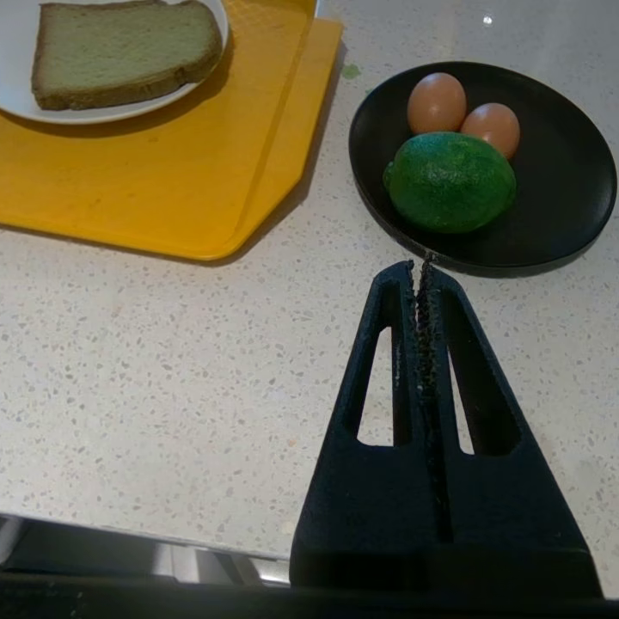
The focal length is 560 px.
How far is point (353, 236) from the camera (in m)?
0.39
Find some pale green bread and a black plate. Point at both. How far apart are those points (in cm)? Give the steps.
Pale green bread: pixel (123, 50), depth ≈ 41.5 cm
Black plate: pixel (551, 224), depth ≈ 39.9 cm
Offset across the image ≈ 34.4 cm
Depth offset = 41.5 - 39.9 = 1.6 cm
Total distance = √(offset across the image² + depth offset²) = √(34.4² + 1.6²) = 34.4 cm
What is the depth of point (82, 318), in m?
0.34
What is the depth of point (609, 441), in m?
0.34
